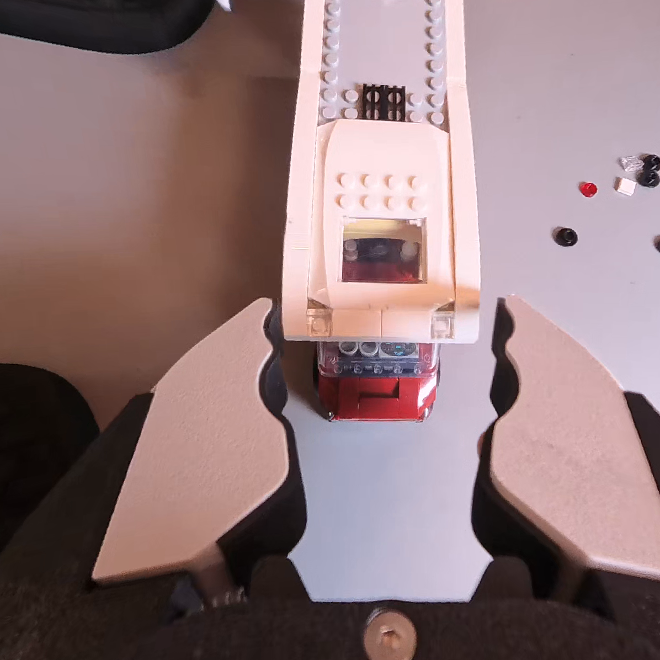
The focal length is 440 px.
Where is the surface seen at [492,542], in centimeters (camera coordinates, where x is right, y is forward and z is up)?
(2.8, 7.2, -3.6)

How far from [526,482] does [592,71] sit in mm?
289

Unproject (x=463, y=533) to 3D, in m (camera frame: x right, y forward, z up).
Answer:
(0.062, 0.195, -0.093)

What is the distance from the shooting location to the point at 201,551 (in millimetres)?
66

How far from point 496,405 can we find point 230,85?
0.246 metres

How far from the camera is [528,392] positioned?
8.5 cm

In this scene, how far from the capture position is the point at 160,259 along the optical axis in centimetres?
24.1

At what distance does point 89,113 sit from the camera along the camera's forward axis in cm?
26.6

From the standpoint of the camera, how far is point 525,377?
0.089 metres

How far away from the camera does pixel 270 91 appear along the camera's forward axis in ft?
0.861

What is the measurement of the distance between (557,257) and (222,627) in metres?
0.230

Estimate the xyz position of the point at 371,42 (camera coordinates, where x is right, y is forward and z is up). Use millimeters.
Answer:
(18, 174, 113)

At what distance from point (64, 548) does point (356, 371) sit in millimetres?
113

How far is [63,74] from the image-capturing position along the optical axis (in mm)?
274

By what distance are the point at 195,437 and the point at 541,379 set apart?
6.9cm

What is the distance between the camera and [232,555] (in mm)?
67

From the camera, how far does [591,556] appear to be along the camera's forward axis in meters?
0.057
